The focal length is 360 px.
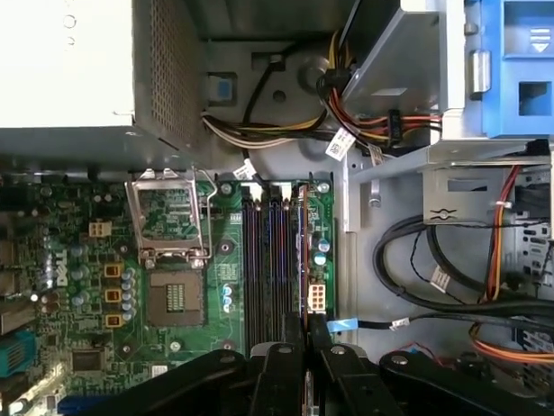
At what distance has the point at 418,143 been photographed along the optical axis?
0.872 ft

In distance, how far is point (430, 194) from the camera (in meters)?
0.223

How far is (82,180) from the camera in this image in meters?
0.266

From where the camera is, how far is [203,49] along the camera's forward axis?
25.9cm

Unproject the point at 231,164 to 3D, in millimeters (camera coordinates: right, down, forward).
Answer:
(-35, -33, 272)

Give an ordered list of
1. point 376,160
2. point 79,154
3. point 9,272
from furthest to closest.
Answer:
1. point 9,272
2. point 376,160
3. point 79,154

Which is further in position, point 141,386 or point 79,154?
point 79,154

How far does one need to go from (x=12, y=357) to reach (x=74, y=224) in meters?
0.097

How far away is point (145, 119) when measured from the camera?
0.132 metres

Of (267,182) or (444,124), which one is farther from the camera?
(267,182)

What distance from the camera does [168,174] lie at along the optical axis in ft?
0.767

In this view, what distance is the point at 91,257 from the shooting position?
261 mm

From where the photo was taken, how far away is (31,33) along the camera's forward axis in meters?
0.120

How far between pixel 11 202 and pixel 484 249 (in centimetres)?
35.0

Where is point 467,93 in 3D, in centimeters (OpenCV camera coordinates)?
(6.5, -3.9, 12.0)

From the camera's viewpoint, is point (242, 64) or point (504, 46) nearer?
point (504, 46)

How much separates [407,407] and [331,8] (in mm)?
213

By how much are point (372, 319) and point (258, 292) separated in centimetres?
9.6

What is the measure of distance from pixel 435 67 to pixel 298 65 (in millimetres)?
127

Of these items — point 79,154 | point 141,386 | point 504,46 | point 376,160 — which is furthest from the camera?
point 376,160

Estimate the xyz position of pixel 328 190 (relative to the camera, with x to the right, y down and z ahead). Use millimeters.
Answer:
(38, -13, 265)

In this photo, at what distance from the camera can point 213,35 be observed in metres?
0.266

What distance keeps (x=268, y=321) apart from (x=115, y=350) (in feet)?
0.383
